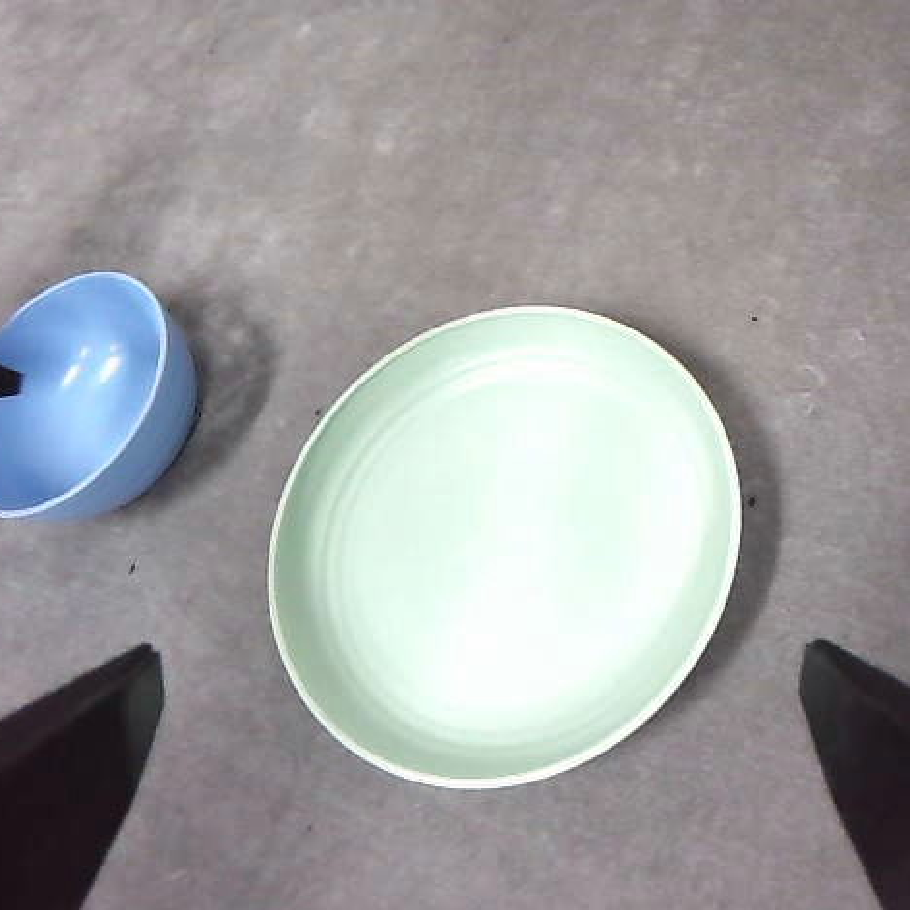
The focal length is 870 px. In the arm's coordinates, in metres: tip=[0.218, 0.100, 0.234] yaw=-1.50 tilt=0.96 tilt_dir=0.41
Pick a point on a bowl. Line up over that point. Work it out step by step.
Bowl: pixel (58, 395)
Spot straight below the gripper: (744, 838)
Offset right in the image ≈ -0.333 m
Offset up in the image ≈ 0.233 m
Image right, in the arm's axes = (cos(yaw), sin(yaw)) = (cos(-1.50), sin(-1.50)) = (0.071, -0.997)
Image up, in the arm's axes = (-sin(yaw), cos(yaw)) = (0.997, 0.071)
Move = offset right · image right + offset up · image up = -0.333 · (0.071, -0.997) + 0.233 · (0.997, 0.071) = (0.209, 0.349) m
Goal = tip + move = (0.218, 0.100) + (0.209, 0.349) = (0.427, 0.449) m
Distance to move = √(0.209² + 0.349²) = 0.407 m
Lined up before the move (within 0.02 m)? 0.407 ≥ 0.02, so no
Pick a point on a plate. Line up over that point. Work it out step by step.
Plate: pixel (507, 543)
Spot straight below the gripper: (744, 838)
Offset right in the image ≈ -0.078 m
Offset up in the image ≈ 0.114 m
Image right, in the arm's axes = (cos(yaw), sin(yaw)) = (cos(-1.50), sin(-1.50)) = (0.071, -0.997)
Image up, in the arm's axes = (-sin(yaw), cos(yaw)) = (0.997, 0.071)
Move = offset right · image right + offset up · image up = -0.078 · (0.071, -0.997) + 0.114 · (0.997, 0.071) = (0.108, 0.086) m
Goal = tip + move = (0.218, 0.100) + (0.108, 0.086) = (0.326, 0.186) m
Distance to move = √(0.108² + 0.086²) = 0.138 m
Lined up before the move (within 0.02 m)? 0.138 ≥ 0.02, so no
